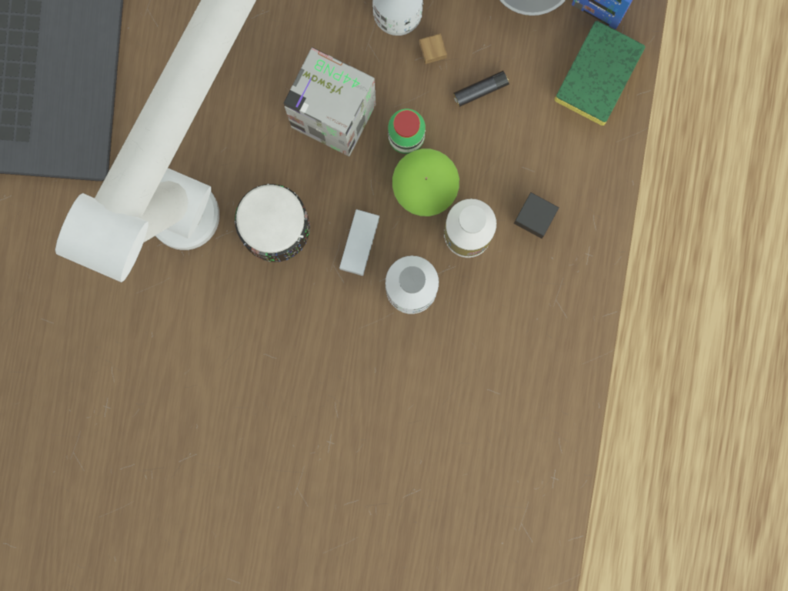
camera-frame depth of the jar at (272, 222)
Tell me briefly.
About 2.63 metres.
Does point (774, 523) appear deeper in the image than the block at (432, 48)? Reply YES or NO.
YES
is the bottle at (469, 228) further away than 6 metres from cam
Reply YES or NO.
NO
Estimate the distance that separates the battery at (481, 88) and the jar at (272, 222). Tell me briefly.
Roughly 0.31 metres in a straight line.
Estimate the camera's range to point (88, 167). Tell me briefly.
2.73 metres or so.
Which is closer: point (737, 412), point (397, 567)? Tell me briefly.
Point (397, 567), by the look of it.
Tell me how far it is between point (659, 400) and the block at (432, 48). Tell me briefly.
Somewhere around 1.11 metres.
